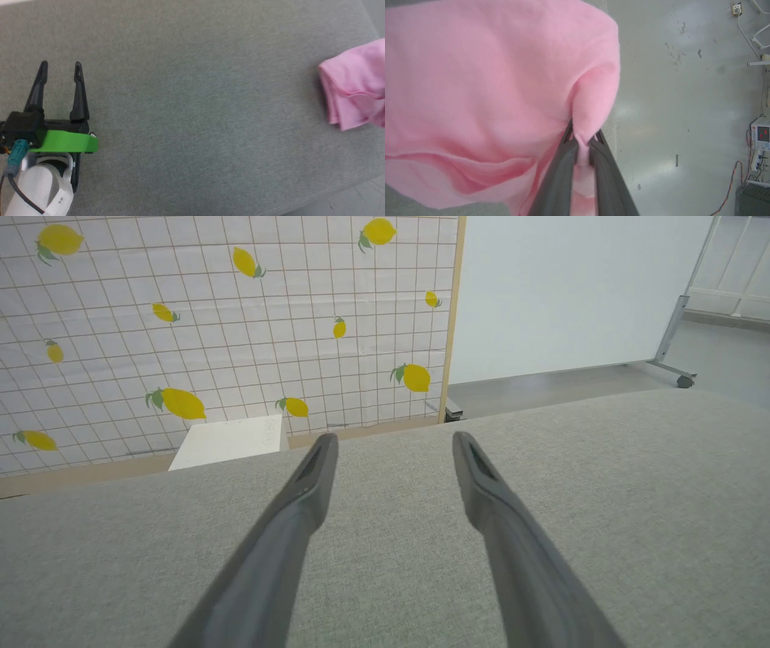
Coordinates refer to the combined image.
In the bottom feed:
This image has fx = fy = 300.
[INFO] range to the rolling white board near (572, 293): 40.6 inches.
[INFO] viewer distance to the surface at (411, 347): 30.2 inches.
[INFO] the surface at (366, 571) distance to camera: 6.9 inches.
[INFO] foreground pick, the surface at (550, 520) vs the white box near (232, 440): The surface at (550, 520).
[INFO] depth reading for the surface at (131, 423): 26.7 inches.
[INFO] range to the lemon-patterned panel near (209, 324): 24.4 inches.
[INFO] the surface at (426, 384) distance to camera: 33.0 inches.
